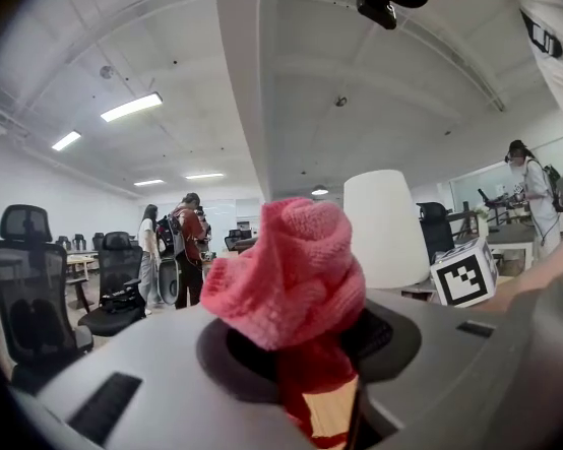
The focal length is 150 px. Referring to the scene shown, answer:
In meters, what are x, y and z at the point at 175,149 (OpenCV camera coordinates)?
(-3.153, -2.080, 3.776)

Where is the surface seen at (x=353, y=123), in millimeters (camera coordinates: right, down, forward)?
(1649, -2417, 2909)

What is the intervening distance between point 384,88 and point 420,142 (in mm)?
2783

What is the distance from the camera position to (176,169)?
185.17 inches

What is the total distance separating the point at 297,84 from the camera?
200.4cm

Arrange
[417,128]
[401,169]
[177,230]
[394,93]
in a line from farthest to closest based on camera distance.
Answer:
[401,169] → [417,128] → [394,93] → [177,230]

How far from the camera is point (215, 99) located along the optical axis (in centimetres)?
228.6

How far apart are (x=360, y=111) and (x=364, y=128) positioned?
2.166 ft

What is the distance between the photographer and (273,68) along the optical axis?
5.491 ft

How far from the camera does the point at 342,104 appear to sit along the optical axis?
1723 mm

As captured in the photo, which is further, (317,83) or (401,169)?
(401,169)

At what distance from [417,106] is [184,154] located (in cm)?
637.1

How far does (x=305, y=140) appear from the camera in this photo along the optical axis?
3.710 meters

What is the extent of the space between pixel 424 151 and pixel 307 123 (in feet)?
13.833

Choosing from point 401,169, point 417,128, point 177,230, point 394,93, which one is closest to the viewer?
point 177,230

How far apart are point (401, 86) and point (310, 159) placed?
10.972 feet

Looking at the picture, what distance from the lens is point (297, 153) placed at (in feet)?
14.235

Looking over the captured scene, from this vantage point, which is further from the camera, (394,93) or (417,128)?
(417,128)

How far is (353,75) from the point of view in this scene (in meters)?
1.673

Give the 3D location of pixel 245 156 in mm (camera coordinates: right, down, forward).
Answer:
(-1218, -2188, 4685)

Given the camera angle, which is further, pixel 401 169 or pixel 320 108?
pixel 401 169

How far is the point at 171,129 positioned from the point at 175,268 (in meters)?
3.407

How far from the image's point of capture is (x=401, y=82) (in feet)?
5.027
